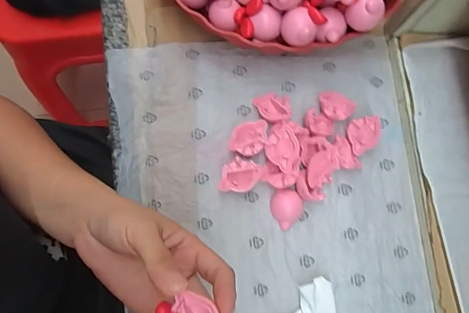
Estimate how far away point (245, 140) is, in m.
0.310
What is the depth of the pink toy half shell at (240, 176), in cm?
30.9
